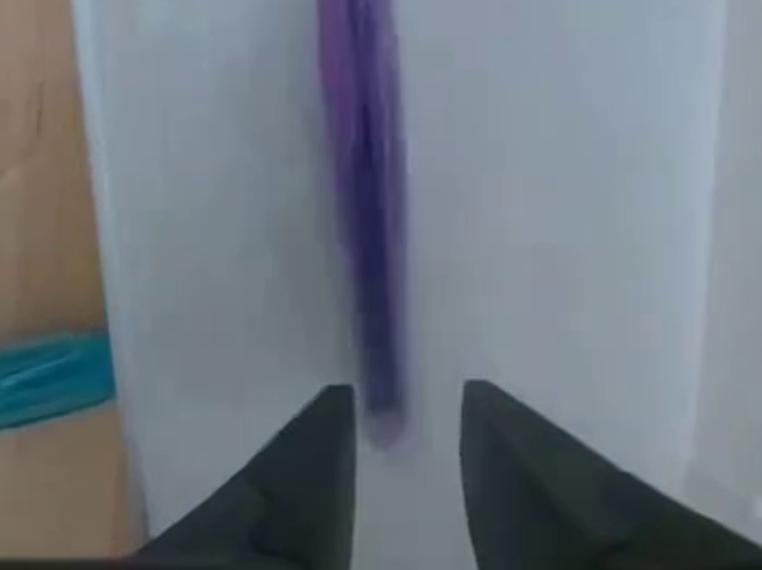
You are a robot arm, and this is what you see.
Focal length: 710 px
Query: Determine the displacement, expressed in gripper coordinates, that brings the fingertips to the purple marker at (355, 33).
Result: left 8 millimetres, up 55 millimetres and forward 39 millimetres
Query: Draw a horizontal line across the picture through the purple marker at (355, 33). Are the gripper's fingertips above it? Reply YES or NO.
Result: NO
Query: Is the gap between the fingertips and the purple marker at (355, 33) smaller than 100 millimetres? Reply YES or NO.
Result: YES
